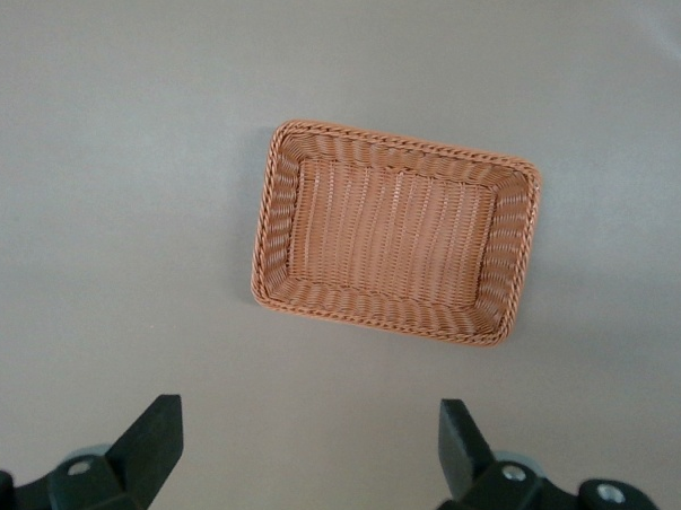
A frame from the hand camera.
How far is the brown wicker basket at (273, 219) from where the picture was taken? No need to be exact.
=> 570 millimeters.
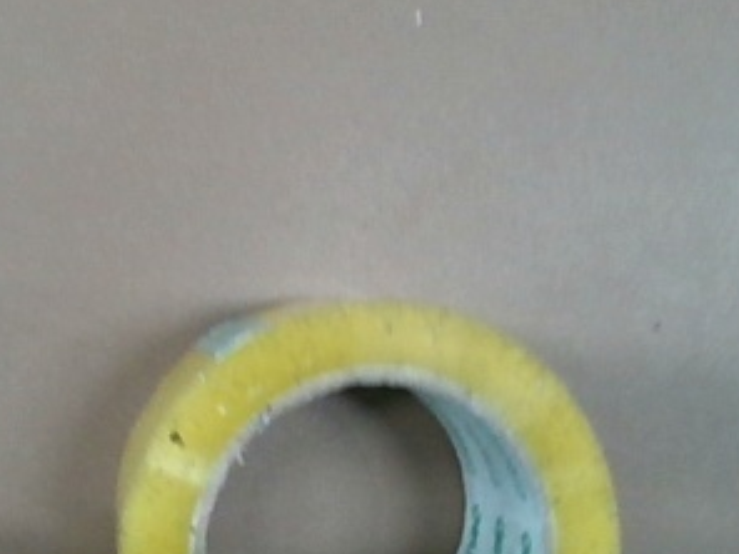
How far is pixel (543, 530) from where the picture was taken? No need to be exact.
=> 216 millimeters.
